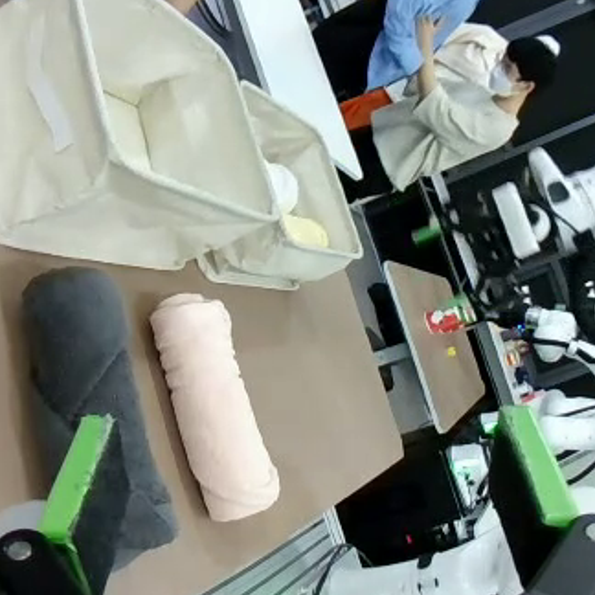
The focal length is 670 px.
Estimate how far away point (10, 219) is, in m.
0.479
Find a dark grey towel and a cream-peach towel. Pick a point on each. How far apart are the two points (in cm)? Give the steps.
Dark grey towel: at (89, 364), depth ≈ 43.6 cm
Cream-peach towel: at (215, 399), depth ≈ 58.7 cm
Gap across the image ≈ 9.0 cm
Depth gap = 58.7 - 43.6 = 15.1 cm
Straight-line distance = sqrt(gap across the image^2 + depth gap^2) = sqrt(9.0^2 + 15.1^2) = 17.6 cm
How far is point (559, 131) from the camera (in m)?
3.928
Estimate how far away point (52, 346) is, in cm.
44.1
